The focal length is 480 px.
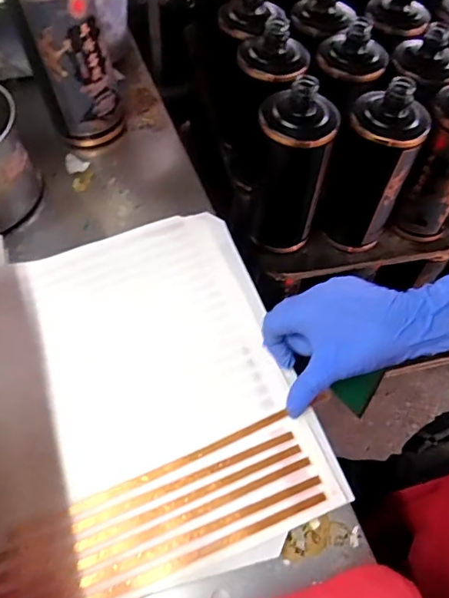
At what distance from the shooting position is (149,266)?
44.7cm

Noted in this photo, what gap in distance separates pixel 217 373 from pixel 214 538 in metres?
0.13

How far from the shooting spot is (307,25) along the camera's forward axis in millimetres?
587

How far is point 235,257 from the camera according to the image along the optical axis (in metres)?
0.45

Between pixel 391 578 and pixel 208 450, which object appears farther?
pixel 208 450

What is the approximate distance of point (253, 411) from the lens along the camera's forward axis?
0.37m

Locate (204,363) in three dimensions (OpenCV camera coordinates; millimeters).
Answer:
(-17, 58, 402)

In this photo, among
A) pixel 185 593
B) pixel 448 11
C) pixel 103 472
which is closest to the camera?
pixel 185 593

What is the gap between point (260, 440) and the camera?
0.36m

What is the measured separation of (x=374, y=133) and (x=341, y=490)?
33.7 cm

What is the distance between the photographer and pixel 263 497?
13.20 inches

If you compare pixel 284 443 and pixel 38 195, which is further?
pixel 38 195

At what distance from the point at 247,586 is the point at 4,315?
0.973 feet

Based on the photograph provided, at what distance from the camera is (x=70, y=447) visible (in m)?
0.36

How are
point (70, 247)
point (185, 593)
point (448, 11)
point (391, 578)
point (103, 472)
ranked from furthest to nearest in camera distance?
point (448, 11) > point (70, 247) > point (103, 472) > point (185, 593) > point (391, 578)

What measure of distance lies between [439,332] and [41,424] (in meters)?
0.31

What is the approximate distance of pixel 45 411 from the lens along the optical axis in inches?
14.91

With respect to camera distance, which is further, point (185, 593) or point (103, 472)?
point (103, 472)

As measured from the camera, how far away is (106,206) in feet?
1.64

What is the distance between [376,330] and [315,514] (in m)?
0.14

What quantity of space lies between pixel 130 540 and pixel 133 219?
29.7cm

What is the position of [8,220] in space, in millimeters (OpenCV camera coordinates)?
(-213, -73, 481)

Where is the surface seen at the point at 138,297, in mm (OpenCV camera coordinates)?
(-77, 2, 432)
